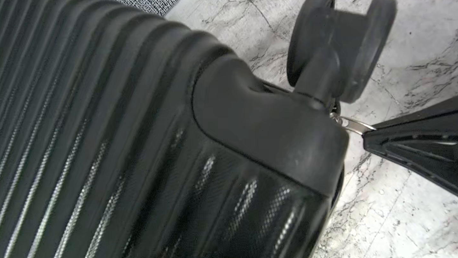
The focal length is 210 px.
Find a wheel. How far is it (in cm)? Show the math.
Location: (312, 31)
Endpoints: (292, 32), (323, 42)
Span in the image = sqrt((323 - 292)^2 + (42 - 32)^2) = 33 px
True span: about 1.4 cm
Depth = focal length * true span / span in the image = 210 * 1.4 / 33 = 8.9 cm
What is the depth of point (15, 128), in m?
0.123
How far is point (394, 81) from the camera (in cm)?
24.3
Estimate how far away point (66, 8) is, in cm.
11.8
